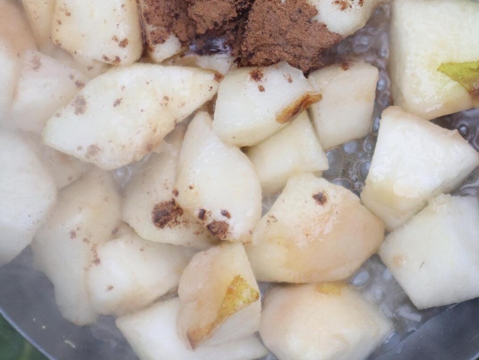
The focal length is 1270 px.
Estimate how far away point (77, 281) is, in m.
0.332
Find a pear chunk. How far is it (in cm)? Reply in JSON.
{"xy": [126, 111], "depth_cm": 32.2}
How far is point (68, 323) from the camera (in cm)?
34.8
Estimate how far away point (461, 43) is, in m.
0.326
